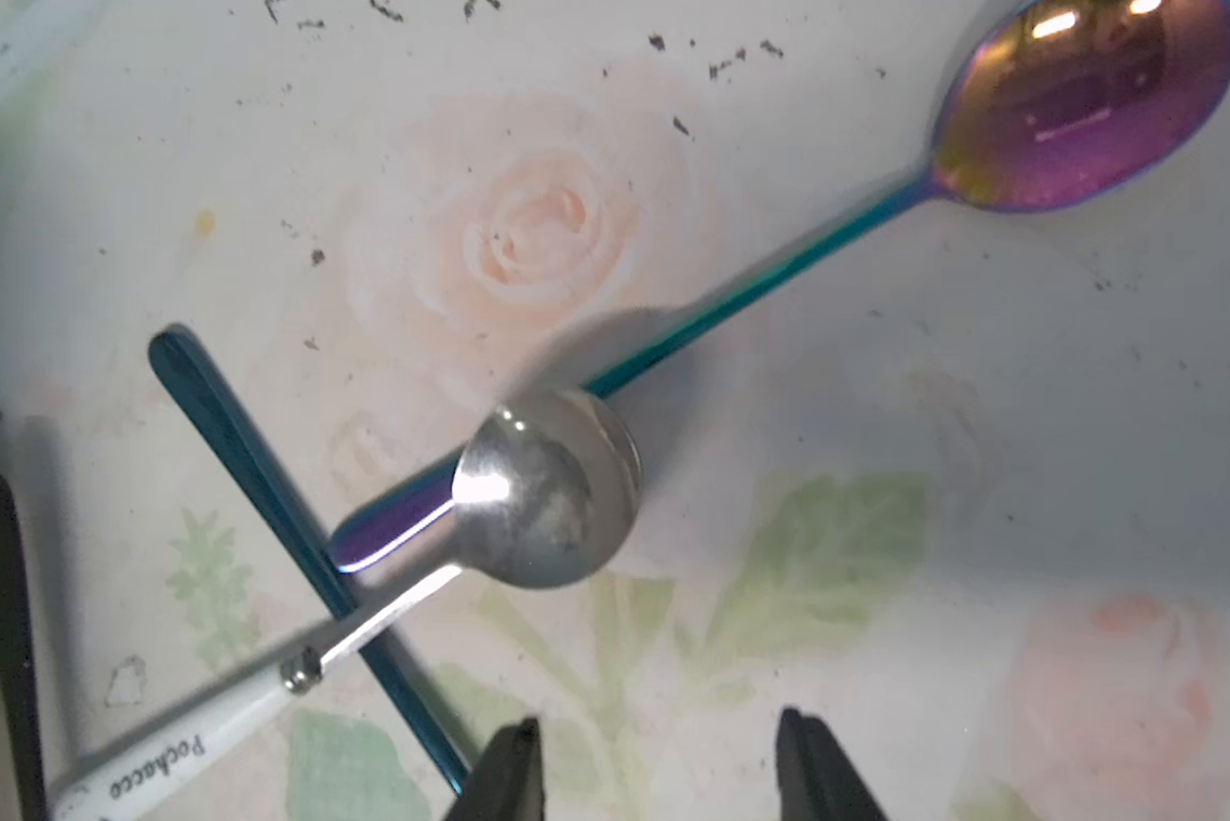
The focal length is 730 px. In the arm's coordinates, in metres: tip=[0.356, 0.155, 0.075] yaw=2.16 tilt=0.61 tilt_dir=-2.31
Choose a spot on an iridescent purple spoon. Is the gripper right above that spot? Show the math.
Iridescent purple spoon: at (1101, 74)
Spot straight below the gripper: (690, 620)
Gap right in the image ≈ 0.081 m
Gap up in the image ≈ 0.102 m
Image right, in the arm's axes = (cos(yaw), sin(yaw)) = (cos(2.16), sin(2.16)) = (-0.556, 0.831)
Image up, in the arm's axes = (-sin(yaw), cos(yaw)) = (-0.831, -0.556)
Move = gap right × image right + gap up × image up = 0.081 × (-0.556, 0.831) + 0.102 × (-0.831, -0.556) = (-0.130, 0.011) m
Goal = tip + move = (0.356, 0.155) + (-0.130, 0.011) = (0.226, 0.166) m
Length of the move = √((-0.130)² + 0.011²) = 0.130 m
Lined up (within 0.02 m)? 0.130 ≥ 0.02, so no
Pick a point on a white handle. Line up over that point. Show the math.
White handle: at (158, 763)
Spot straight below the gripper: (690, 620)
Gap right in the image ≈ -0.126 m
Gap up in the image ≈ -0.036 m
Image right, in the arm's axes = (cos(yaw), sin(yaw)) = (cos(2.16), sin(2.16)) = (-0.556, 0.831)
Image up, in the arm's axes = (-sin(yaw), cos(yaw)) = (-0.831, -0.556)
Move = gap right × image right + gap up × image up = -0.126 × (-0.556, 0.831) + (-0.036) × (-0.831, -0.556) = (0.100, -0.085) m
Goal = tip + move = (0.356, 0.155) + (0.100, -0.085) = (0.456, 0.070) m
Length of the move = √(0.100² + (-0.085)²) = 0.131 m
Lined up already (within 0.02 m)? 0.131 ≥ 0.02, so no
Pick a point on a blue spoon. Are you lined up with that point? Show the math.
Blue spoon: at (288, 515)
Spot straight below the gripper: (690, 620)
Gap right in the image ≈ -0.096 m
Gap up in the image ≈ 0.018 m
Image right, in the arm's axes = (cos(yaw), sin(yaw)) = (cos(2.16), sin(2.16)) = (-0.556, 0.831)
Image up, in the arm's axes = (-sin(yaw), cos(yaw)) = (-0.831, -0.556)
Move = gap right × image right + gap up × image up = -0.096 × (-0.556, 0.831) + 0.018 × (-0.831, -0.556) = (0.038, -0.090) m
Goal = tip + move = (0.356, 0.155) + (0.038, -0.090) = (0.394, 0.065) m
Length of the move = √(0.038² + (-0.090)²) = 0.098 m
Lined up (within 0.02 m)? 0.098 ≥ 0.02, so no
